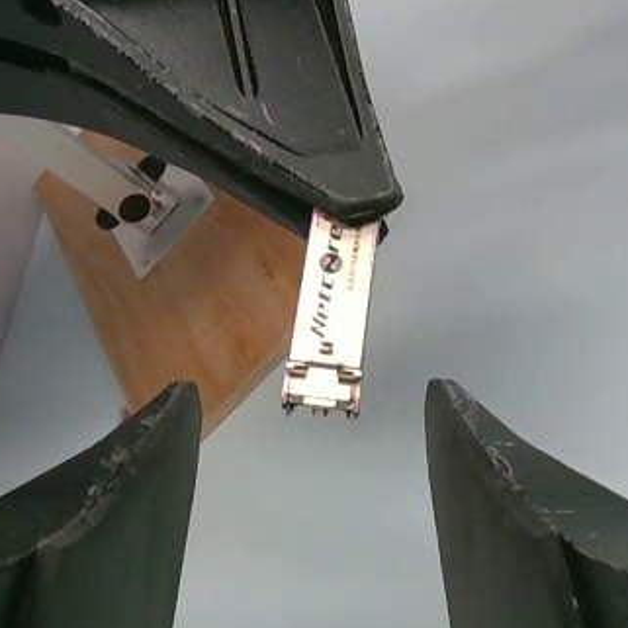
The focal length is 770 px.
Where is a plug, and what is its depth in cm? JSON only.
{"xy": [333, 317], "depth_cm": 15.8}
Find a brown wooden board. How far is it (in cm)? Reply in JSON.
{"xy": [186, 298], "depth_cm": 63.2}
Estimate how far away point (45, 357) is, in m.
0.73
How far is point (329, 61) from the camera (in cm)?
16.8
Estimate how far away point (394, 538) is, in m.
0.45
